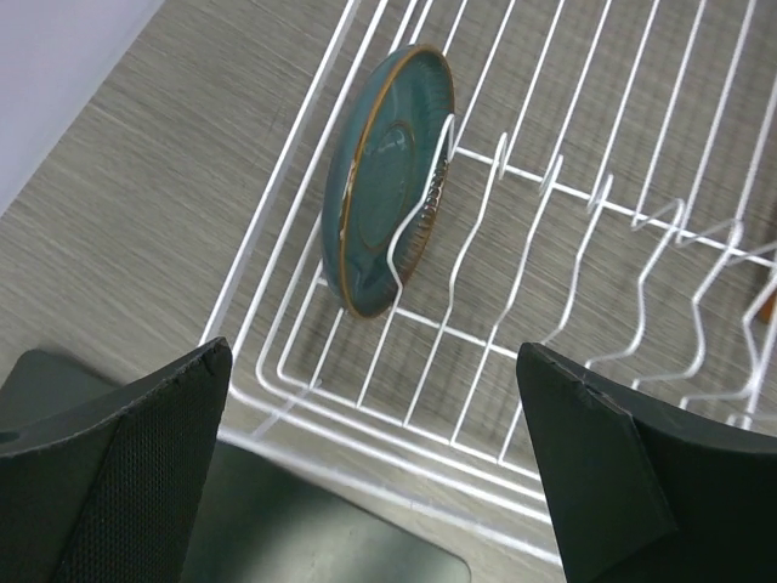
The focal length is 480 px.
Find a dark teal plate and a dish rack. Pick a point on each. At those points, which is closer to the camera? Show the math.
Dark teal plate: at (384, 152), depth ≈ 24.0 cm
Dish rack: at (602, 233), depth ≈ 31.6 cm
Comparison: 24.0 < 31.6
Closer: dark teal plate
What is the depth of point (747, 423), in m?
0.303
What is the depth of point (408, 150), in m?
0.257
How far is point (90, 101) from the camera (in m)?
0.319
